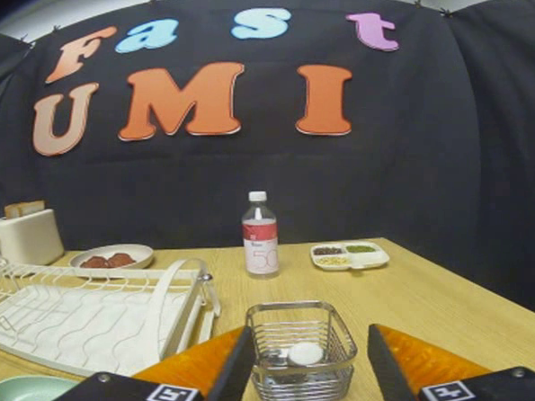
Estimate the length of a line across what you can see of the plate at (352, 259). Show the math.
Actual span ≈ 16.8 cm
Edges: (311, 255), (387, 255)
Apparent span = 387 - 311 = 76 px
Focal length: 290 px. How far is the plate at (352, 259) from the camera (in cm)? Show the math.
Depth = focal length · actual span / apparent span = 290 · 16.8 / 76 = 64.1 cm
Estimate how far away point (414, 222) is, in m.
0.863
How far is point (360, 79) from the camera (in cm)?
73.5
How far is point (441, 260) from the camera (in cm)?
89.8
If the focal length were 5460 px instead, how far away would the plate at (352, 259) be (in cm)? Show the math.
Depth = focal length · actual span / apparent span = 5460 · 16.8 / 76 = 1206.9 cm
